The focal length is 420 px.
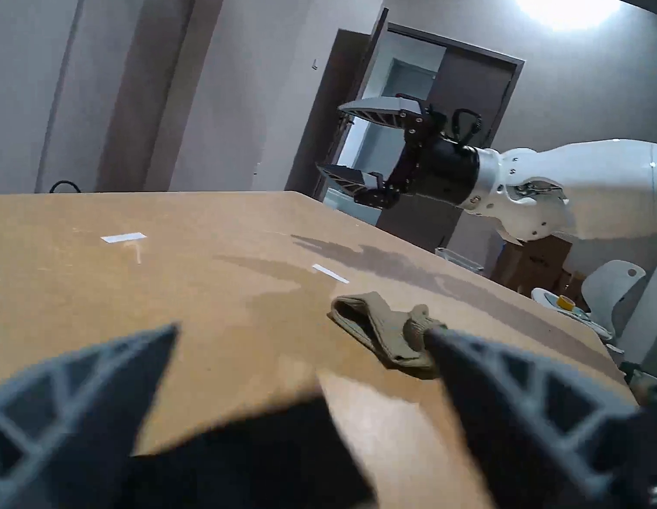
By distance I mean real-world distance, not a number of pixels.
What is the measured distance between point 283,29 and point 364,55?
152.3 centimetres

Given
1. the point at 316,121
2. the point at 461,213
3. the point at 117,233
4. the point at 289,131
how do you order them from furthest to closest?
the point at 461,213
the point at 316,121
the point at 289,131
the point at 117,233

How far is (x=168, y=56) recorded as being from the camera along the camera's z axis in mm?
2054

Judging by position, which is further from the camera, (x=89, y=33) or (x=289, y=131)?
(x=289, y=131)

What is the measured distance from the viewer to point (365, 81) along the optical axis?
12.957ft

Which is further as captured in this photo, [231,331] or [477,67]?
[477,67]

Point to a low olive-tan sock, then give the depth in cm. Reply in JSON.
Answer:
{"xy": [383, 328], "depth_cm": 33.8}

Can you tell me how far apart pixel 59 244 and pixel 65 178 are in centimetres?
186.5

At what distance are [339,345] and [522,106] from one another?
4.193m

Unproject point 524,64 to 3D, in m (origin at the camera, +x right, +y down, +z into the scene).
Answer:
(1.867, -1.762, 3.739)

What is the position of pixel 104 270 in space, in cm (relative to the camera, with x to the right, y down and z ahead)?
(-16.0, 1.3, 29.0)

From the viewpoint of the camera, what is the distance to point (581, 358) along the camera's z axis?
1.690 feet

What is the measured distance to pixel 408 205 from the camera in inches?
171.50

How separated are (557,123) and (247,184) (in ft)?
9.487

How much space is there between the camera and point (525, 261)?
3.415 m

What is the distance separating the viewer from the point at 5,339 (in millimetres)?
190

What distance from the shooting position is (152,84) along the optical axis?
204.2 centimetres

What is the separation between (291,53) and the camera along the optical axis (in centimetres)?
274.0
